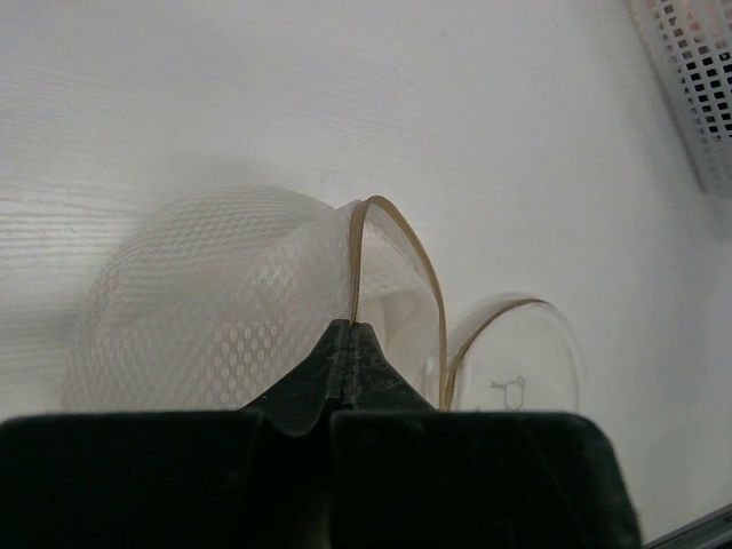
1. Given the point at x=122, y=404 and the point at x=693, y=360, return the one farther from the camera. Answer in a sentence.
The more distant is the point at x=693, y=360.
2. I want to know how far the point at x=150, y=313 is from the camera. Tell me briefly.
Somewhere near 21.1 centimeters.
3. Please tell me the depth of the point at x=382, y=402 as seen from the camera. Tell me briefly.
8.1 centimeters.
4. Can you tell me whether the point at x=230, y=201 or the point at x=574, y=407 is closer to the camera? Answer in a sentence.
The point at x=230, y=201 is in front.
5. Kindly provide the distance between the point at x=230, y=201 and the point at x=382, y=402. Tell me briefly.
Around 17.7 centimeters, point to point.
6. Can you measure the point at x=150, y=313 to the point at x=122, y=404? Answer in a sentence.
It comes to 4.2 centimeters.
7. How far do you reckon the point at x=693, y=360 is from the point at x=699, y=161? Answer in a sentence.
They're about 20.1 centimeters apart.
